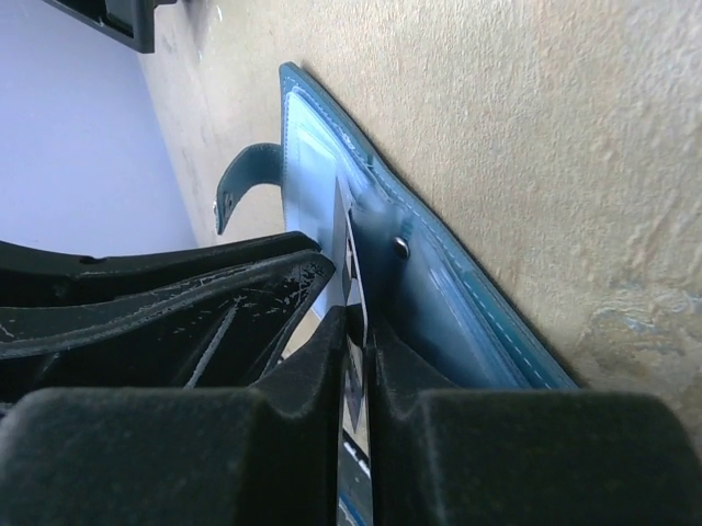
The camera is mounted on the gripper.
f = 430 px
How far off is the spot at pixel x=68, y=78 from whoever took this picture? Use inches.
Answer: The depth is 23.2 inches.
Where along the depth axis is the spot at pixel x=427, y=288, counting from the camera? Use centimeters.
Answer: Close to 11.1 centimeters.
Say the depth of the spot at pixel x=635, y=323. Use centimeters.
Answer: Its depth is about 6.9 centimeters.
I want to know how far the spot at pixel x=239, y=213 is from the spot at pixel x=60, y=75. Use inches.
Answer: That's roughly 18.7 inches.
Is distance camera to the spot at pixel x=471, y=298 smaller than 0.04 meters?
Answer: no
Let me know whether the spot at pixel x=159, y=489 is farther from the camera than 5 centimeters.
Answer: no
